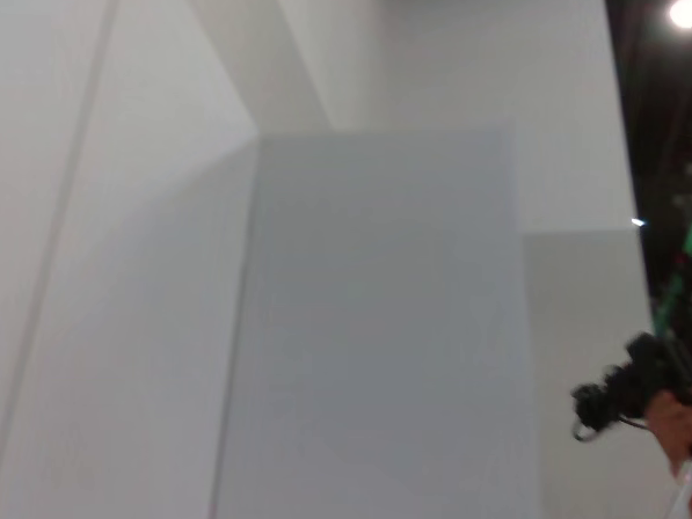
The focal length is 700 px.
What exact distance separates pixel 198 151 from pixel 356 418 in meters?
0.39

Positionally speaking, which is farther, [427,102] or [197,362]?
[427,102]

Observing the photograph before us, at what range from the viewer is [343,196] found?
1.02 meters

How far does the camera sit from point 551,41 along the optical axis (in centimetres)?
235.1

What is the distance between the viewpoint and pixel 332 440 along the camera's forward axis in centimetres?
86.2

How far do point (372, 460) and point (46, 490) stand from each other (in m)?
0.40

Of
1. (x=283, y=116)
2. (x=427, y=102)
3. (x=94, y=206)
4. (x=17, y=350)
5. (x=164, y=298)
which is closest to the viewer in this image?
(x=17, y=350)

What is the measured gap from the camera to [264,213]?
1.03 metres

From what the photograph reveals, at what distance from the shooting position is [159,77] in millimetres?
785

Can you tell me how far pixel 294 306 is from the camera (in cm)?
95.3

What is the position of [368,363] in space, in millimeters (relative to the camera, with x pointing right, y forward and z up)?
(28, 903, -133)

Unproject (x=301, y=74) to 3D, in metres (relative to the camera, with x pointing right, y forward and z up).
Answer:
(-0.089, 1.427, 0.372)

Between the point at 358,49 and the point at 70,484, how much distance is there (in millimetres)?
1704

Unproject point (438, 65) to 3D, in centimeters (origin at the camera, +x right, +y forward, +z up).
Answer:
(30.5, 234.7, 64.1)

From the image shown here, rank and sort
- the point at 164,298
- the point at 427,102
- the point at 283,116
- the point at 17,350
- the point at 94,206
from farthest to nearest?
1. the point at 427,102
2. the point at 283,116
3. the point at 164,298
4. the point at 94,206
5. the point at 17,350

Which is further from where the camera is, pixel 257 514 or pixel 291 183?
pixel 291 183

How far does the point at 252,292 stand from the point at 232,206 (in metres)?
0.12

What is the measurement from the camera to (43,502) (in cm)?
54.6

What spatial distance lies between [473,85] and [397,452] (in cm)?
169.9

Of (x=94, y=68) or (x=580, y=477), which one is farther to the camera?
(x=580, y=477)

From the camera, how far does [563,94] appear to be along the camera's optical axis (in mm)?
2254

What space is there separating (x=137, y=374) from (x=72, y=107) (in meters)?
0.26

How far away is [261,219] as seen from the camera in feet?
3.36
